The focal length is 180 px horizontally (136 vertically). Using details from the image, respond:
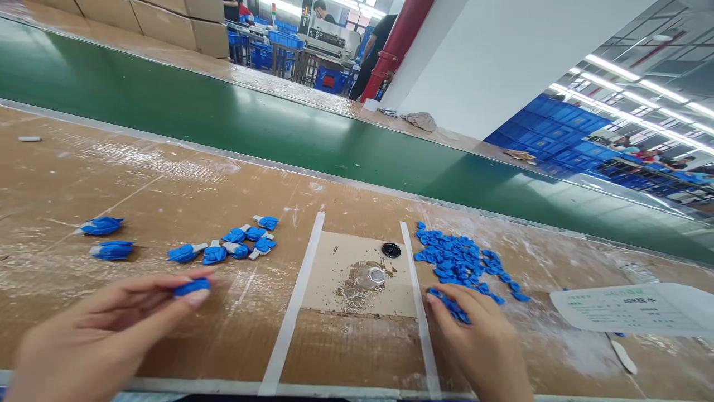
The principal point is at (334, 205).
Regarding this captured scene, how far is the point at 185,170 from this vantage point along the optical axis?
1.082ft

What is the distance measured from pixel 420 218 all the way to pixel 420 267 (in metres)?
0.147

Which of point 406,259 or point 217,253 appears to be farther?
point 406,259

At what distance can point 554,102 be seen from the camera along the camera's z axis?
132.1 cm

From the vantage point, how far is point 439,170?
4.700ft

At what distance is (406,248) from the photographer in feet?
1.091

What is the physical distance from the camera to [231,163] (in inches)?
14.72

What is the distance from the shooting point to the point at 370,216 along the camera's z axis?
36.8 centimetres

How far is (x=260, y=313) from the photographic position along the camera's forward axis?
0.206 meters

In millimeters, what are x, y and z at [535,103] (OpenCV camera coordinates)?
(1563, -1054, 1389)

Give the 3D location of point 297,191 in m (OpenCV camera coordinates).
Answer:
(-0.081, -0.036, 0.364)

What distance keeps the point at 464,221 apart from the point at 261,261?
0.473 metres

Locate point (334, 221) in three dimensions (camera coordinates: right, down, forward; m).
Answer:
(-0.005, 0.041, 0.332)

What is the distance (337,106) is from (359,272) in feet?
3.347

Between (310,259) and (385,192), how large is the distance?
0.284 meters

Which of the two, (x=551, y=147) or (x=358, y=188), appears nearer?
(x=358, y=188)

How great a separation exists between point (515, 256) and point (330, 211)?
0.446 m

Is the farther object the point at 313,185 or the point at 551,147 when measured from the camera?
the point at 551,147

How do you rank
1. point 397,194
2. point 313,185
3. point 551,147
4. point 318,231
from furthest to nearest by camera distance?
point 551,147 > point 397,194 > point 313,185 > point 318,231

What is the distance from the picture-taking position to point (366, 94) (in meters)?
1.588

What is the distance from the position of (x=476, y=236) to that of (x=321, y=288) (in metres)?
0.397

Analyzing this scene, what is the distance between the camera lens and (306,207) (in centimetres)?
34.1

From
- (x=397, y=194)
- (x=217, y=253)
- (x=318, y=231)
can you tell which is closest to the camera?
(x=217, y=253)
